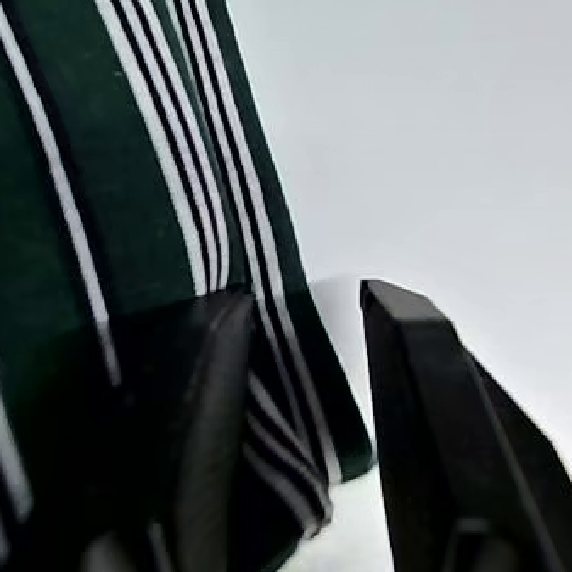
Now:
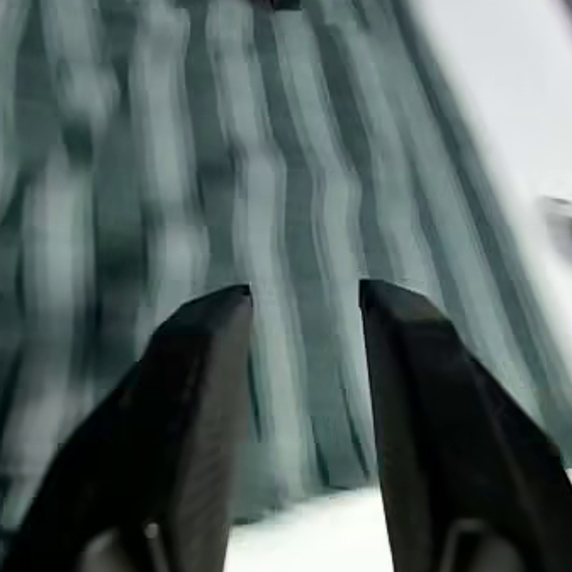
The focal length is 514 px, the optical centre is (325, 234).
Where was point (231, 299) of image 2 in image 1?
on the gripper
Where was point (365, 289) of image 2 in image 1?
on the gripper
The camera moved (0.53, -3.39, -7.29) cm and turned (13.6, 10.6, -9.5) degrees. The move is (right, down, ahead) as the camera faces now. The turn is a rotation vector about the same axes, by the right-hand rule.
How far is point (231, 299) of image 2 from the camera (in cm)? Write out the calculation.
Same point in image 1: it moves with the camera, so can't triangulate
Depth ≈ 8.9 cm
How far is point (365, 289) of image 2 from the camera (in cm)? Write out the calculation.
Same point in image 1: it moves with the camera, so can't triangulate
Depth ≈ 9.4 cm
